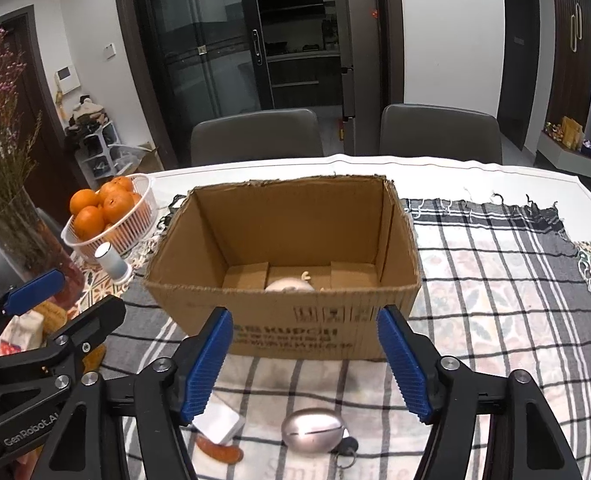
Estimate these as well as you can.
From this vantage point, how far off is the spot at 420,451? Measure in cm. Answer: 19.0 cm
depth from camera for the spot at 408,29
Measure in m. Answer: 0.919 m
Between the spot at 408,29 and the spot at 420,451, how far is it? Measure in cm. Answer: 149.7 cm
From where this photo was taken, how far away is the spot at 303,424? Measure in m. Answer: 0.216 m
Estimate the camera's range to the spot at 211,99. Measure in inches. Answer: 57.2 in
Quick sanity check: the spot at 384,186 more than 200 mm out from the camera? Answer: yes
